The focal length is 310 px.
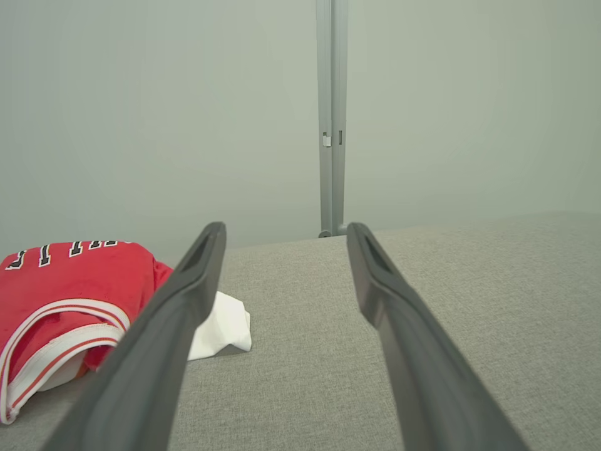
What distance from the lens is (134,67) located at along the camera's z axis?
0.621 meters

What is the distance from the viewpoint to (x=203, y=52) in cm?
63.8

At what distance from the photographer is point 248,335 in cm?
30.4

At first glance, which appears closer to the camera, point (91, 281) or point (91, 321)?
point (91, 321)

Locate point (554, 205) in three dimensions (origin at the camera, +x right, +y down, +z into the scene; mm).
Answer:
(793, -62, 993)

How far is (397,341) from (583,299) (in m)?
0.414

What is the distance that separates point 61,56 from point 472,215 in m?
1.126

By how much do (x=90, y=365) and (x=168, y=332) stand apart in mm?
269

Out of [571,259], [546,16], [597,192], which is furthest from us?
[597,192]

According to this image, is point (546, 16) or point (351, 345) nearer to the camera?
point (351, 345)

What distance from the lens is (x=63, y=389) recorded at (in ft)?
0.861

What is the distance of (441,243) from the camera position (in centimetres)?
49.0

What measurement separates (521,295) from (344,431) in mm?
265

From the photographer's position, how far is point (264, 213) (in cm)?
81.5

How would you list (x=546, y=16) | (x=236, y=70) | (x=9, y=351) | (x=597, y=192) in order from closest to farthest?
(x=9, y=351) → (x=236, y=70) → (x=546, y=16) → (x=597, y=192)

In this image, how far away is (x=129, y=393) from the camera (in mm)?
54

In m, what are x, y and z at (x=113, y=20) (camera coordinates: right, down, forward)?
(-0.386, -0.426, 0.580)

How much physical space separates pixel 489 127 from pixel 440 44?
0.266m

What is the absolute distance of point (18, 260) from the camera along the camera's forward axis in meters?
0.302

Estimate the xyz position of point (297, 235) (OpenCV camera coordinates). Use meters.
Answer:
(-0.010, 0.028, 0.855)

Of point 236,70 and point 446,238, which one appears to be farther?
point 236,70

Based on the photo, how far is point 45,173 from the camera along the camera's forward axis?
664 mm

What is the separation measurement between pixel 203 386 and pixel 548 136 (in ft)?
3.534
